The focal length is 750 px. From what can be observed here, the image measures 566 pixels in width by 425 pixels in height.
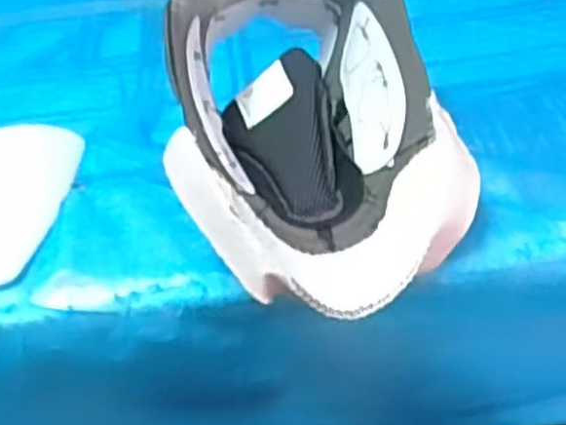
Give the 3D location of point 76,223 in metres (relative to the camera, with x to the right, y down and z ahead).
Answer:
(-0.142, 0.008, 0.526)

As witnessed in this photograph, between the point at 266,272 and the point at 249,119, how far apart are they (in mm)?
189

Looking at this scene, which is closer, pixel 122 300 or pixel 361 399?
pixel 122 300

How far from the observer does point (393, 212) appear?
0.455 metres

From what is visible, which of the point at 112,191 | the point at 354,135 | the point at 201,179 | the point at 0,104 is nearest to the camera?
the point at 201,179

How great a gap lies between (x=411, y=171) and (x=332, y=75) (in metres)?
0.140

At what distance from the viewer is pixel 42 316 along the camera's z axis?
0.463 m

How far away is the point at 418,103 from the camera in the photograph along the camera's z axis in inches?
18.29

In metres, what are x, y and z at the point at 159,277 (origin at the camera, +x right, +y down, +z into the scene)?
(-0.076, 0.040, 0.472)

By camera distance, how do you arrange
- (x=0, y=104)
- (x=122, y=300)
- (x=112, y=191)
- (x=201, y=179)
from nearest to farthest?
(x=201, y=179) → (x=122, y=300) → (x=112, y=191) → (x=0, y=104)

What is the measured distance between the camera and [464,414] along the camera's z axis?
0.552m

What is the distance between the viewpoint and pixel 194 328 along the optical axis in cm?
46.7

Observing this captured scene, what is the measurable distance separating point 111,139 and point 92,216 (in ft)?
0.358

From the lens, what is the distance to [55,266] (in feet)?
1.595

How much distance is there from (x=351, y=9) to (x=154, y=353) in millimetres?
287

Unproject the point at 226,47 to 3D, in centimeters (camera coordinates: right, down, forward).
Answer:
(-5.6, -16.4, 74.3)

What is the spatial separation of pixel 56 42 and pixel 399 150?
1.534 ft

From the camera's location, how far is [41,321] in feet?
1.520

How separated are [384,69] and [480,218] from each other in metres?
0.119

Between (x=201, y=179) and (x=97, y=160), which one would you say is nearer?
(x=201, y=179)

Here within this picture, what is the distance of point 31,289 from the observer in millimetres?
475

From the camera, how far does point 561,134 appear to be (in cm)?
55.7

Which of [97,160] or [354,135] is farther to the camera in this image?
[97,160]
